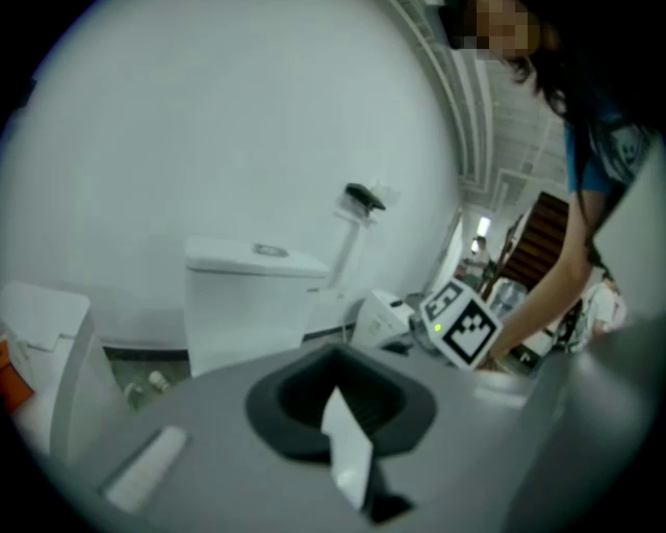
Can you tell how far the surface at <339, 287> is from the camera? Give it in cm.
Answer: 113.0 cm
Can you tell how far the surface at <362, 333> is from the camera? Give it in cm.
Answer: 115.0 cm
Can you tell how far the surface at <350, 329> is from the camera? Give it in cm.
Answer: 144.3 cm
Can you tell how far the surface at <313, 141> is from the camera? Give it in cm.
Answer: 57.7 cm
